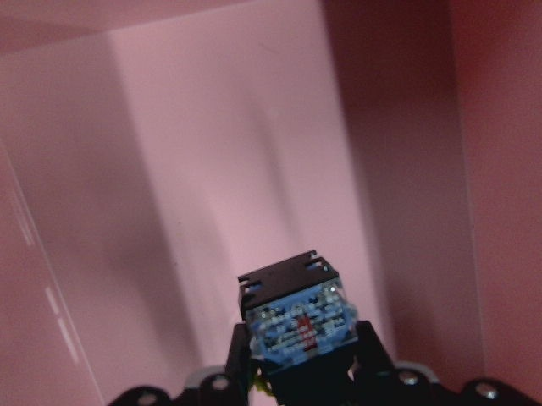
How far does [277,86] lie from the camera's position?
18.8cm

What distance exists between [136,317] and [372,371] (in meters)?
0.129

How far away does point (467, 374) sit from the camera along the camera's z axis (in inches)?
9.36

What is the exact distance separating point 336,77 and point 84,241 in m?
0.146

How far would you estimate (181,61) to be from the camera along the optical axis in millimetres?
180

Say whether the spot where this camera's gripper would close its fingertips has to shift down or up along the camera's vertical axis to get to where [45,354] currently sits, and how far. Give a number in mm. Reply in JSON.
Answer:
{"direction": "down", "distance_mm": 19}

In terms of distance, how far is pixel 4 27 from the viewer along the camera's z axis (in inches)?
5.88

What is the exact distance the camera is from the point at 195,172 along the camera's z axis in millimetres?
191

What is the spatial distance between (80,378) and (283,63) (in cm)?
19.1

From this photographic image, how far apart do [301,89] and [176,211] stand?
8.5 centimetres

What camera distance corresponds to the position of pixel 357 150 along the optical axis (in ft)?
0.656

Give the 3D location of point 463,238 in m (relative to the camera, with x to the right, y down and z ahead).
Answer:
(0.106, 0.019, 0.218)

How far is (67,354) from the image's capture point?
0.201 metres

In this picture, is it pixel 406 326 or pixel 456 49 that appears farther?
pixel 406 326

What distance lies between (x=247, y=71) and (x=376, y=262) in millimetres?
120

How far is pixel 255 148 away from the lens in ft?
0.632

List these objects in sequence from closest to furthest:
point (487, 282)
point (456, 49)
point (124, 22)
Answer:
1. point (124, 22)
2. point (456, 49)
3. point (487, 282)

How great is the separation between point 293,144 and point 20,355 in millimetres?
175

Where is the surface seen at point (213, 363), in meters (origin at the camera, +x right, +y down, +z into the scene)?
(-0.032, 0.086, 0.213)

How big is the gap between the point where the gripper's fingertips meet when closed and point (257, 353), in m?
0.041

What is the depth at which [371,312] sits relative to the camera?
220 mm

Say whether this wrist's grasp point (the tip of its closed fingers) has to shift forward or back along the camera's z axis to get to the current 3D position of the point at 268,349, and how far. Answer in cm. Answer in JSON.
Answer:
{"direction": "back", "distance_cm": 3.6}

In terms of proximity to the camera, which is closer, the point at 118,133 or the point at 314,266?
the point at 314,266

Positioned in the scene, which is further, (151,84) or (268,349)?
(151,84)

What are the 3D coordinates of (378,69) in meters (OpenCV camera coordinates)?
(0.052, -0.066, 0.193)

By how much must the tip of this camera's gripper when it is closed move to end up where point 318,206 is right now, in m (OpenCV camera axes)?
(0.012, -0.057, 0.043)

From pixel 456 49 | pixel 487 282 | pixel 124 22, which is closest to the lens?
pixel 124 22
